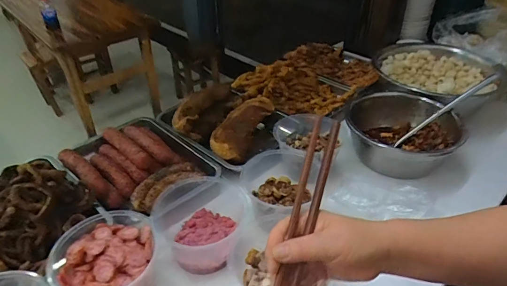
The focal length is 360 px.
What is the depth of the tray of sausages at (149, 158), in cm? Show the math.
Opposite edges: (58, 154), (219, 174)
Actual size ~ 38.0 cm
Size in the image = sqrt((219 - 58)**2 + (174 - 154)**2) = 162 px
Depth = focal length * actual size / size in the image = 360 * 38.0 / 162 = 84.4 cm
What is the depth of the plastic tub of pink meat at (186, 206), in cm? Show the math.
Opposite edges: (150, 213), (248, 213)
Actual size ~ 18.5 cm
Size in the image = 248 - 150 = 98 px
Depth = focal length * actual size / size in the image = 360 * 18.5 / 98 = 68.0 cm
